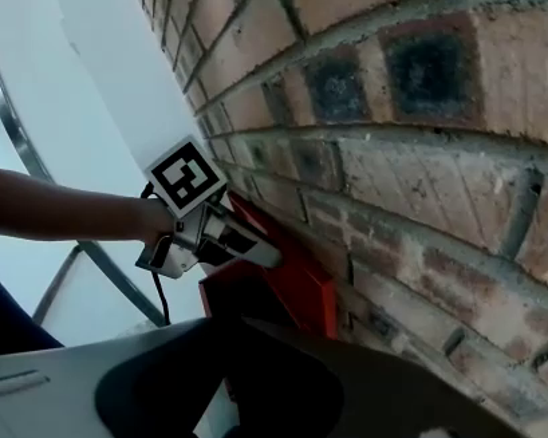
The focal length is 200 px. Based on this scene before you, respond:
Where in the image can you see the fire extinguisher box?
[286, 272]

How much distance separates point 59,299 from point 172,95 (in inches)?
118.21

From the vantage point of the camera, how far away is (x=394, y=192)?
13.0 cm

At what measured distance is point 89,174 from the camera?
18.88 inches

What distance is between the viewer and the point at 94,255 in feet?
1.83

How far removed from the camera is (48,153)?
384mm

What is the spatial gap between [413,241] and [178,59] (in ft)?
1.49

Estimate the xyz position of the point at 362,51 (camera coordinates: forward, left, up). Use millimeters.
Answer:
(92, -52, 90)

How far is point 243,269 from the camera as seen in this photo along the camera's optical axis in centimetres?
57.9

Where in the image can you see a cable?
(160, 295)

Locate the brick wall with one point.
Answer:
(446, 81)

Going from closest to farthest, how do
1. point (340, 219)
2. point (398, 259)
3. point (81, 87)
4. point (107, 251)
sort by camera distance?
point (398, 259)
point (340, 219)
point (81, 87)
point (107, 251)

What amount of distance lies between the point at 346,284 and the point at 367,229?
0.347ft

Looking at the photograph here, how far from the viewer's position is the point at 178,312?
2.740 ft

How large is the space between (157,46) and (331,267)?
1.908 feet

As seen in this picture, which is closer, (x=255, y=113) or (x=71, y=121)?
(x=255, y=113)

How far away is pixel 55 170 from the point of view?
0.41 meters

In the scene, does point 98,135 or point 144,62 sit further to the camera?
point 98,135

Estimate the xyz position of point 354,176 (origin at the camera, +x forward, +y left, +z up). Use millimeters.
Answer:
(153, -61, 32)

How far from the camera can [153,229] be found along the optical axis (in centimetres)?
21.1
